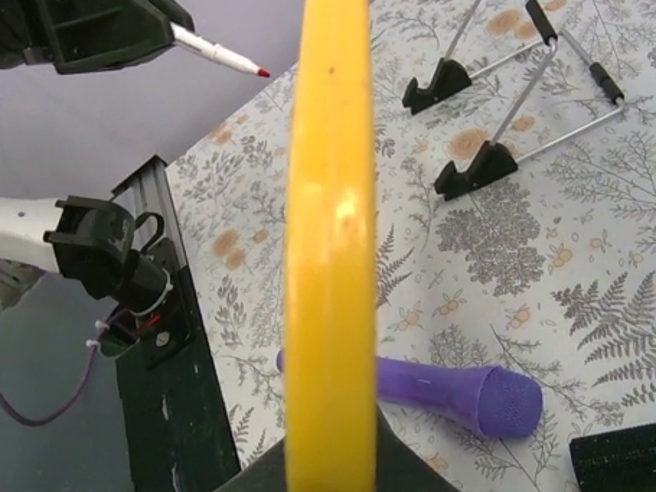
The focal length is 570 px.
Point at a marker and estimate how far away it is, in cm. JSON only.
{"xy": [185, 39], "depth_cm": 31.7}
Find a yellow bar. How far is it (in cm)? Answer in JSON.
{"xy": [329, 303], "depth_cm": 5.8}
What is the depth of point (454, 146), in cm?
56.7
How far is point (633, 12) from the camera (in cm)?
53.6
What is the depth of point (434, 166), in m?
0.565
